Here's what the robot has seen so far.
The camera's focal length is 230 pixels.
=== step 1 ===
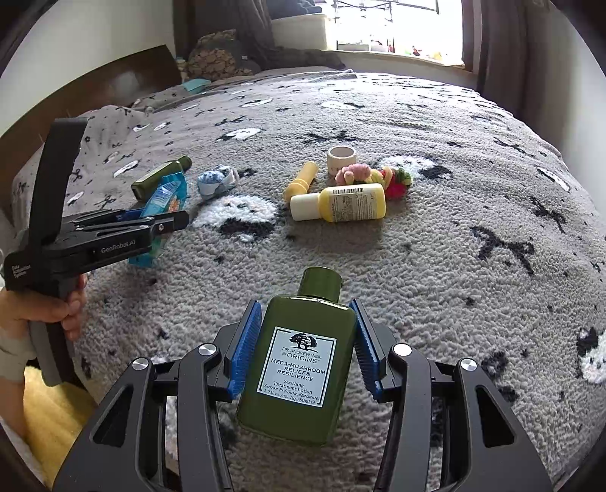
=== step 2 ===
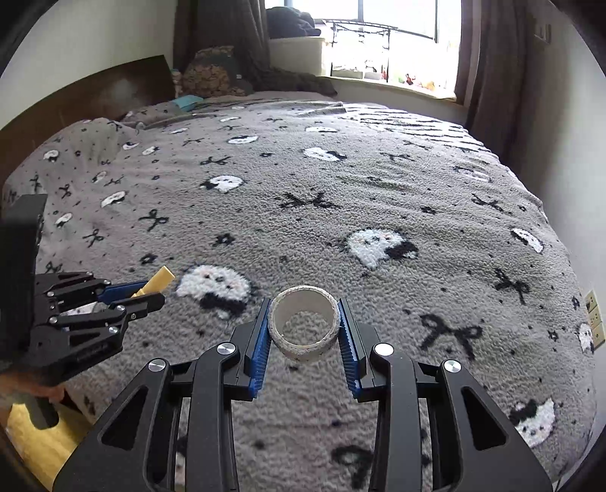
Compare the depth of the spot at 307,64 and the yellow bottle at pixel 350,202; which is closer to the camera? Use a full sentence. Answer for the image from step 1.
Measured from the camera, the closer of the spot at 307,64 and the yellow bottle at pixel 350,202 is the yellow bottle at pixel 350,202.
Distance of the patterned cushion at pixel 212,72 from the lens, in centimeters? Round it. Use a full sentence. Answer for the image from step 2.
The distance from the camera to the patterned cushion at pixel 212,72 is 117 centimeters.
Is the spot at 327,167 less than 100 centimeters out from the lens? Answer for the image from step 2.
yep
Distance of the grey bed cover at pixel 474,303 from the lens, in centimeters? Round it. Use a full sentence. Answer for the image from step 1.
Along the camera's viewing axis, the grey bed cover at pixel 474,303 is 13 centimeters out.
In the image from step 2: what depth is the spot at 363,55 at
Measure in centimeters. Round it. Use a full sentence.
The range from the camera to the spot at 363,55 is 143 centimeters.
